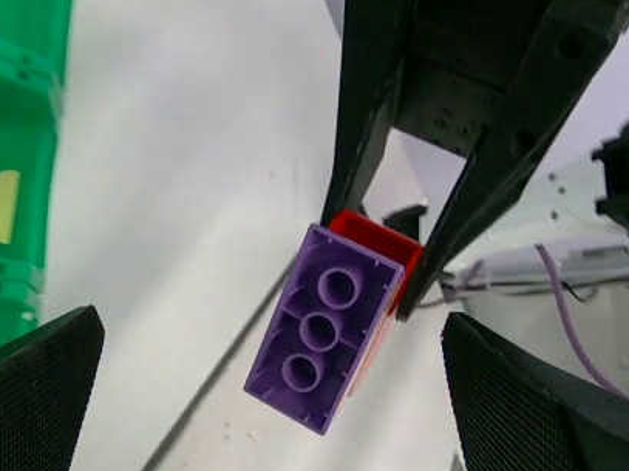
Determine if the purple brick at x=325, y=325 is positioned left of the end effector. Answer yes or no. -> no
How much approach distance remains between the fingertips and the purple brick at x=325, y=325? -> 24 millimetres
